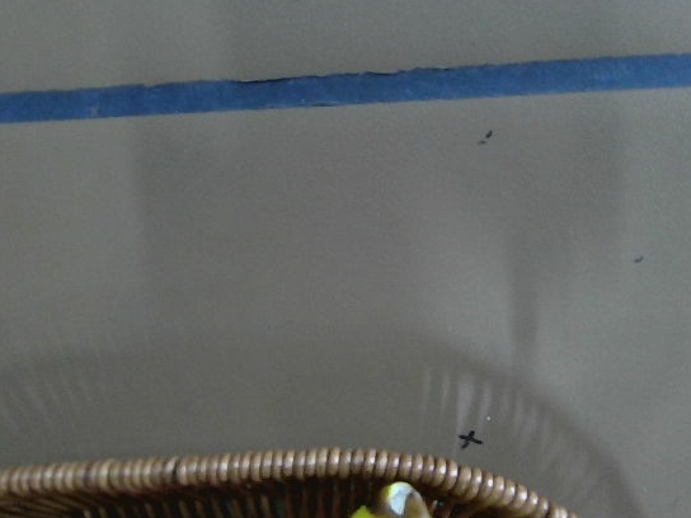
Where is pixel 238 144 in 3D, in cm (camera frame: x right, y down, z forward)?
(-3.6, -3.8, 19.6)

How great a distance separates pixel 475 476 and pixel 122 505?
4.96 inches

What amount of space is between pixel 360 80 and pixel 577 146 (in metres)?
0.07

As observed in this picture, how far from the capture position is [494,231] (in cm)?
19.5

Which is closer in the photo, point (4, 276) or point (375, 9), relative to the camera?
point (375, 9)

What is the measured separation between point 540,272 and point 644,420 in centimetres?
6.6

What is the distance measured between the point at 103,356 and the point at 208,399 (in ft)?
0.14

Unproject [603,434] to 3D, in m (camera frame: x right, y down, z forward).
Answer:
(0.091, 0.062, 0.207)

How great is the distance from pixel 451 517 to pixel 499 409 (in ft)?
0.13

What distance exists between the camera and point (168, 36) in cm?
19.0

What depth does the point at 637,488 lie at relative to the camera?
0.690 ft

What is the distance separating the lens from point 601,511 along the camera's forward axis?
21.3 cm

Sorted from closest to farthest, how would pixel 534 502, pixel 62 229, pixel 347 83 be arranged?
1. pixel 534 502
2. pixel 347 83
3. pixel 62 229

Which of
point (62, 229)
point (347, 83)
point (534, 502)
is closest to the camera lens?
point (534, 502)

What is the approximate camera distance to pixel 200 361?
8.42 inches

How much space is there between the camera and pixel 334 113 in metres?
0.19

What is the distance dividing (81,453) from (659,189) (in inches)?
8.94

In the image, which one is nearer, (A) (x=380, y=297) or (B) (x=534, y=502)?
(B) (x=534, y=502)

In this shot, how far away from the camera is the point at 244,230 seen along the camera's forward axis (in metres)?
0.20

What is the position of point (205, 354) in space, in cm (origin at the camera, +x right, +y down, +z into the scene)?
(-5.0, 3.5, 21.3)

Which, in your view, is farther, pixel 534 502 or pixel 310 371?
pixel 310 371

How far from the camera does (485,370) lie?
0.673ft

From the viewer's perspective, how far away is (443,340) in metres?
0.20
